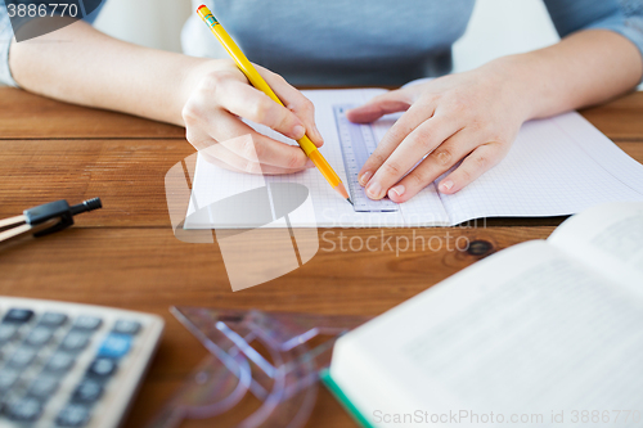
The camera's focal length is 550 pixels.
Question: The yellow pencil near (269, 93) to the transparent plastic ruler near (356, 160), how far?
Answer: 8 cm

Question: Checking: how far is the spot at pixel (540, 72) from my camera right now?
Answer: 46 cm

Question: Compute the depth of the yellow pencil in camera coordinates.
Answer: 37 cm

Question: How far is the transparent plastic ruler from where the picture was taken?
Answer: 40 cm

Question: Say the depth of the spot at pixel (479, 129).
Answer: 39 cm

